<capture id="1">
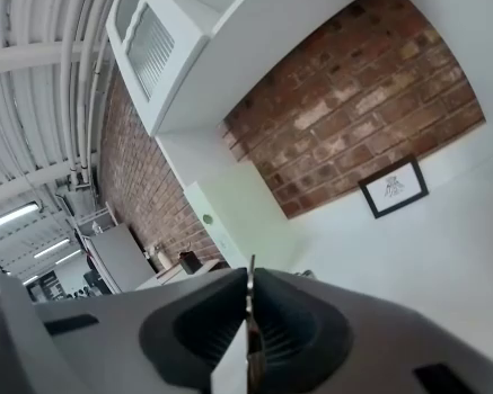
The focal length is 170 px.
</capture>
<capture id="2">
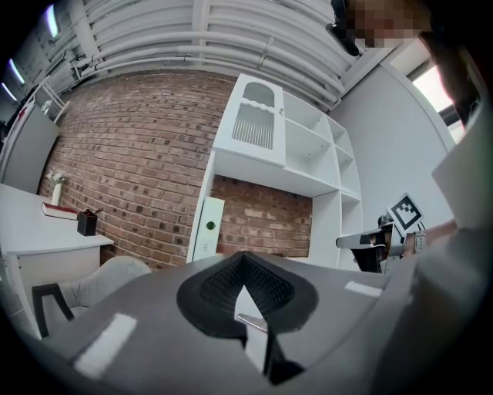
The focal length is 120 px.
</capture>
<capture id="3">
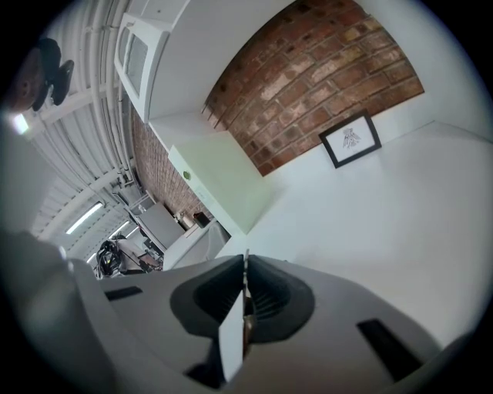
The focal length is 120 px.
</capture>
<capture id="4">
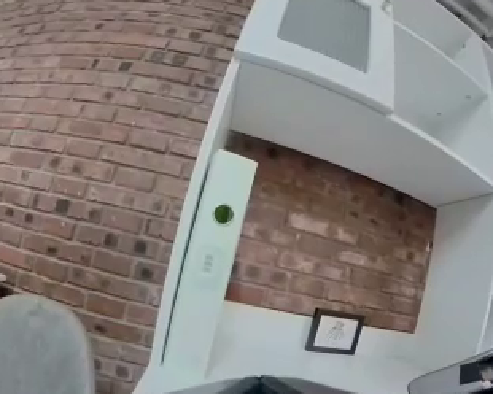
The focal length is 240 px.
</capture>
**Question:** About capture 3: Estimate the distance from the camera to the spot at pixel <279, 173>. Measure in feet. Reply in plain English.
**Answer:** The spot at pixel <279, 173> appears at a camera distance of 1.4 ft.

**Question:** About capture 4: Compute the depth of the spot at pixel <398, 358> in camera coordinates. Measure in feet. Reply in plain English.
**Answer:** From the lens, the spot at pixel <398, 358> is about 1.7 ft away.

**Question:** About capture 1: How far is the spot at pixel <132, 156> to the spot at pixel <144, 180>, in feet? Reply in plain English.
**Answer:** Between the spot at pixel <132, 156> and the spot at pixel <144, 180>, the distance is 0.8 ft.

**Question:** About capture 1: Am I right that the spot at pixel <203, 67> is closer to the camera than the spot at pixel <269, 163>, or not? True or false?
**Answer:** true

